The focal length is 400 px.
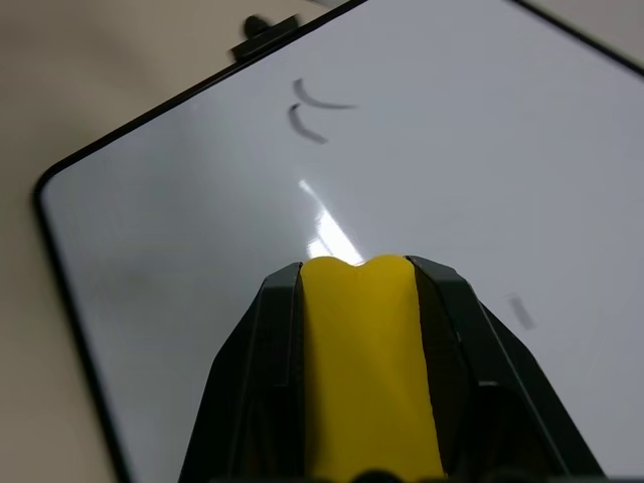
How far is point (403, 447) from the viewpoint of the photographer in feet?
0.242

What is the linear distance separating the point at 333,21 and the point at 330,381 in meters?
0.154

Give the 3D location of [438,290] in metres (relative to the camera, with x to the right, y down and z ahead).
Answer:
(0.024, 0.010, 0.079)

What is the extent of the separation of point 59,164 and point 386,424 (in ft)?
0.512

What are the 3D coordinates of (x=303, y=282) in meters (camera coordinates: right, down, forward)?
(-0.003, 0.010, 0.093)

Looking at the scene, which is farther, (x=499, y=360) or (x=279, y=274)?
(x=279, y=274)

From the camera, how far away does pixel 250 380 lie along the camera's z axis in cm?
6.2

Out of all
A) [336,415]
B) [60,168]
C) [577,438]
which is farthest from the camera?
[60,168]

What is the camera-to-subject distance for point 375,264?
3.86 inches

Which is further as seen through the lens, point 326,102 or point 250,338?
point 326,102

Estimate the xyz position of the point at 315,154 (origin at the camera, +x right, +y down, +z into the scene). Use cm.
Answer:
(-0.1, -3.2, 14.8)

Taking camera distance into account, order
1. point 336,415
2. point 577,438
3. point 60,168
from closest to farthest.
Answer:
point 577,438
point 336,415
point 60,168

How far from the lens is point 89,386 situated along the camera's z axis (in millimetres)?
119

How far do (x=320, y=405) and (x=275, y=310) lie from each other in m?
0.021

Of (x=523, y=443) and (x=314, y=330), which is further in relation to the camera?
(x=314, y=330)

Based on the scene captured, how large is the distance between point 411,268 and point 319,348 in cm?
3.1

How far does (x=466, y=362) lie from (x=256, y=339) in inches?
1.37

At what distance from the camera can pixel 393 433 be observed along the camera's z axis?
2.96 inches

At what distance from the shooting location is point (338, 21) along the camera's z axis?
0.562 feet

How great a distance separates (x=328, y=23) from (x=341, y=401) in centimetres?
15.7

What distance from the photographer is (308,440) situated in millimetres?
74

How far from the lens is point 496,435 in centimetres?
6.3

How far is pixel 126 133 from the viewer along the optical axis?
0.159m
